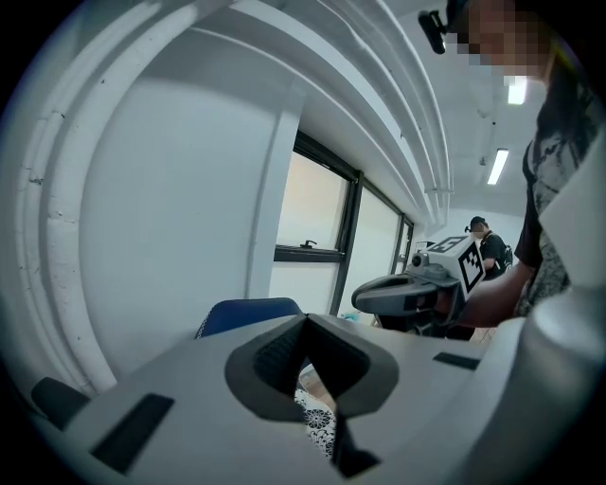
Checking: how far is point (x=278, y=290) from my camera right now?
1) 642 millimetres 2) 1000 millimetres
2)

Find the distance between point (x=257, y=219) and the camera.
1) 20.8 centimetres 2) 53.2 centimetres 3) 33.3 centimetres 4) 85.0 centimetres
2)

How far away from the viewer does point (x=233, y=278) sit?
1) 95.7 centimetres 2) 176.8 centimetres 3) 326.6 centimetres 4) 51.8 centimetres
4)

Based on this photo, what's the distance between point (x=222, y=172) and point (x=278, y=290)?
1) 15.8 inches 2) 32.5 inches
2)

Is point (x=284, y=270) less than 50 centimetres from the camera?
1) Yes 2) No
2)

